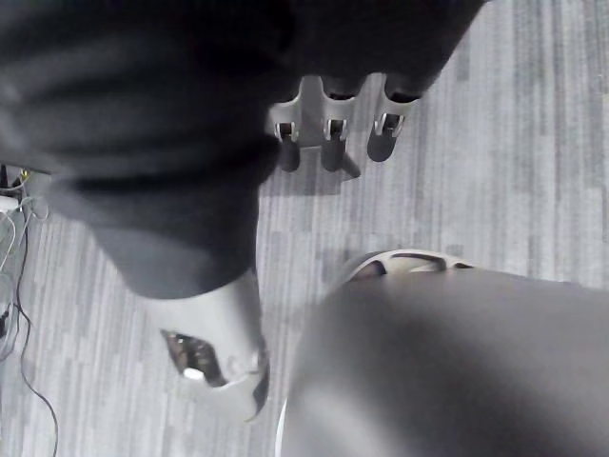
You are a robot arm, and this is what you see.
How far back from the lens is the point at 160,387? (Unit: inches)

Around 30.0in.

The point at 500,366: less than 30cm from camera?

Yes.

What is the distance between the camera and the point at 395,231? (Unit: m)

About 0.604m from the camera.

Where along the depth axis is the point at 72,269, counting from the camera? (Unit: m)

Close to 0.907m.

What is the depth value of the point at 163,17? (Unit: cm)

It's about 3.9cm away.

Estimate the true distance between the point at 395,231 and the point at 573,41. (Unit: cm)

The distance is about 46.0cm.

